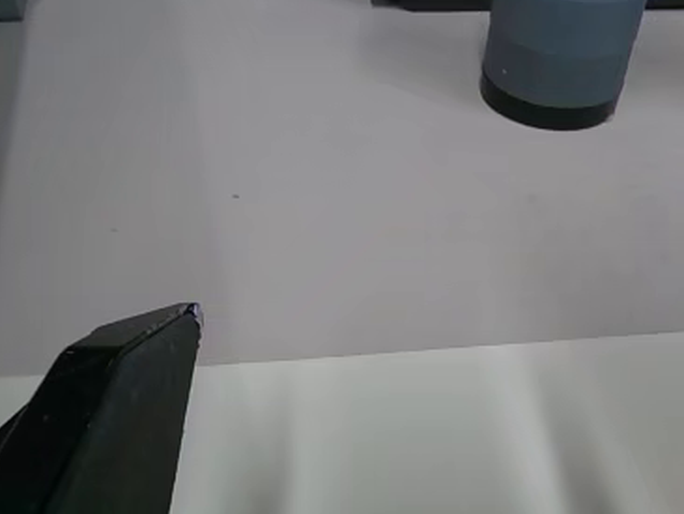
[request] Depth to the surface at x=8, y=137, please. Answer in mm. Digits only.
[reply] 291
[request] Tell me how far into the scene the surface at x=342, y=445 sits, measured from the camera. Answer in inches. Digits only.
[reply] 7.2
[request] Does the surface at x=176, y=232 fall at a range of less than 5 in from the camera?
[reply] No
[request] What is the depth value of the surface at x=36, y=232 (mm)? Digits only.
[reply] 247
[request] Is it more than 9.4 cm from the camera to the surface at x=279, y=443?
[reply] Yes
